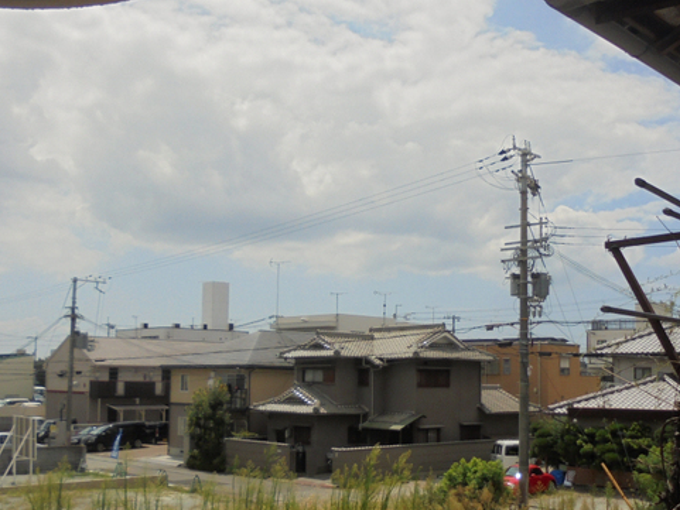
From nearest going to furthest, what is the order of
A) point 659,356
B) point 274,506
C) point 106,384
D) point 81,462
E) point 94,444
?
point 659,356
point 274,506
point 81,462
point 94,444
point 106,384

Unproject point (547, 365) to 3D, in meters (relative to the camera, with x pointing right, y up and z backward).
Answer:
(10.12, -5.39, -35.99)

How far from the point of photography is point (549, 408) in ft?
72.1

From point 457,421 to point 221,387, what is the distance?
337 inches

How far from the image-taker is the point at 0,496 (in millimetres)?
15788

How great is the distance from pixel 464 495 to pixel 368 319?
40.4m

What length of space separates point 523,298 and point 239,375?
16.3 meters

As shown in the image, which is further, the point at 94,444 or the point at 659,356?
the point at 94,444

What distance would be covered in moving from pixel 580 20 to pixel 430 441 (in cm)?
2392

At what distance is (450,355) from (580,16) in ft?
77.5

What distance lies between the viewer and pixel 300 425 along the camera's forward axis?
1014 inches

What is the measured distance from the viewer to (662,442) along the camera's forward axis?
3067 millimetres

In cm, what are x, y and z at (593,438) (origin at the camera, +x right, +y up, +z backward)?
(663, -482, -1924)

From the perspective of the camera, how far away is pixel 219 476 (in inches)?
951

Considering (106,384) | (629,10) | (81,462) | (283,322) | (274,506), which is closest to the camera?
(629,10)

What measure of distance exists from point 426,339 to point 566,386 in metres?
12.5

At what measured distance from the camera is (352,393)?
26693mm

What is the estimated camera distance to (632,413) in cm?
1959

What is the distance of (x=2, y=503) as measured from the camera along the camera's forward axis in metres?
14.3

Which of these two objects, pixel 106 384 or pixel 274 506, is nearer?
pixel 274 506

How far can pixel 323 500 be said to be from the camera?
868 centimetres

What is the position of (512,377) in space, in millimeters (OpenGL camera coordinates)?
(8268, -5916, -35437)

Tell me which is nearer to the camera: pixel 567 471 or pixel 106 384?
pixel 567 471
